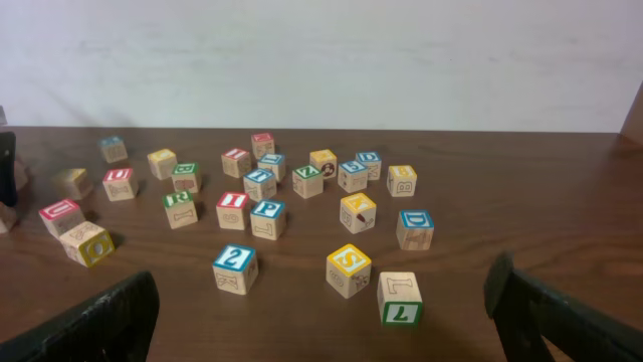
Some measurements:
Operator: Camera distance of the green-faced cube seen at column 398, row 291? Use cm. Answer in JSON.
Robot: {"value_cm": 25.8}
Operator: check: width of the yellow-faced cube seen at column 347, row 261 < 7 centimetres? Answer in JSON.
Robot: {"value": true}
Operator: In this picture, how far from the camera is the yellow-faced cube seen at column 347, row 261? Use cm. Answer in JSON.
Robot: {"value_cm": 28.1}
